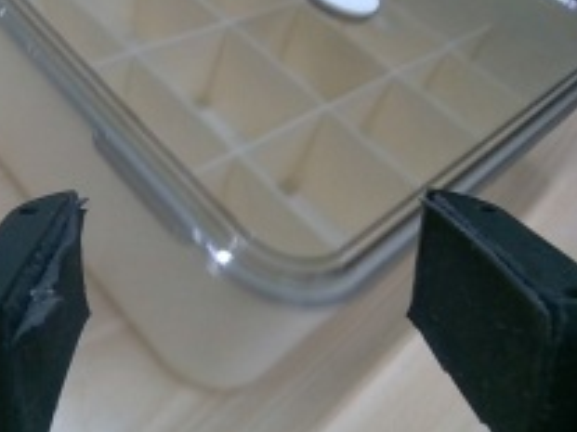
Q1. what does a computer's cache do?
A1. It keeps recently or often used data somewhere quick to reach so it doesn't have to be fetched from slower storage each time.

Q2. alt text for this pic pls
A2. Close-up of a corner of a covered, divided container on a light wood-look surface, between two gripper fingers.

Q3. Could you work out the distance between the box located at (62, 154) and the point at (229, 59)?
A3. about 12 centimeters

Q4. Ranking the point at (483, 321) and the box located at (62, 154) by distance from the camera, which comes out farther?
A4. the box located at (62, 154)

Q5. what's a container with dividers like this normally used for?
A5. It's normally used to keep small items sorted in separate compartments.

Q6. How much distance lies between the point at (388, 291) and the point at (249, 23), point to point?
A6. about 14 centimeters

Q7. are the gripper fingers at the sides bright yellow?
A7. No, the gripper fingers are black or very dark.

